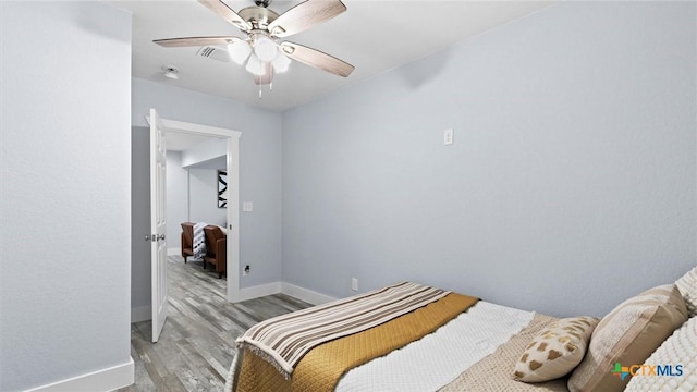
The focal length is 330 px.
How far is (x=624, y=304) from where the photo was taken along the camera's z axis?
1.28m

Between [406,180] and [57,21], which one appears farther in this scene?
[406,180]

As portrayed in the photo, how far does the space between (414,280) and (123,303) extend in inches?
85.6

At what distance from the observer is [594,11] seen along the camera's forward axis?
192 centimetres

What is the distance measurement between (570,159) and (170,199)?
7.94m

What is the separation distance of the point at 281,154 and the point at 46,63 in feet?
8.68

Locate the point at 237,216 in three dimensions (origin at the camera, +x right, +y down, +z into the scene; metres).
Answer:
(-1.34, 0.25, 3.99)

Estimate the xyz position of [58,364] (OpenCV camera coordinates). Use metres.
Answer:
(-1.72, 1.00, 1.94)

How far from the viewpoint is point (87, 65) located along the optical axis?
202 cm

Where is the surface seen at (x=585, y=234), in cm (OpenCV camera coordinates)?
(140, 23, 194)

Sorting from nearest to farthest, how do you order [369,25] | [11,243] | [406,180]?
[11,243], [369,25], [406,180]

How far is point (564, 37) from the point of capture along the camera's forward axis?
2025 mm

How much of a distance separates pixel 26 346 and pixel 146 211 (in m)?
1.68

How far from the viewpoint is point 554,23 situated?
2.06m

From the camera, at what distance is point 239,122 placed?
13.1 feet

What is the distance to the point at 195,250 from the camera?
596cm

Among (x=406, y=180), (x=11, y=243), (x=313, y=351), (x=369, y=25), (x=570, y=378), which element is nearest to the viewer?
(x=570, y=378)

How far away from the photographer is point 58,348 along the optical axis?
194 cm

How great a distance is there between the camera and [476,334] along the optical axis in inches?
69.1

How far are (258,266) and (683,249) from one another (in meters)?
3.83

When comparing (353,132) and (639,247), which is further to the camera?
(353,132)

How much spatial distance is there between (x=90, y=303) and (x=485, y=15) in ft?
10.3

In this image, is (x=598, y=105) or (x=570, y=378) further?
(x=598, y=105)
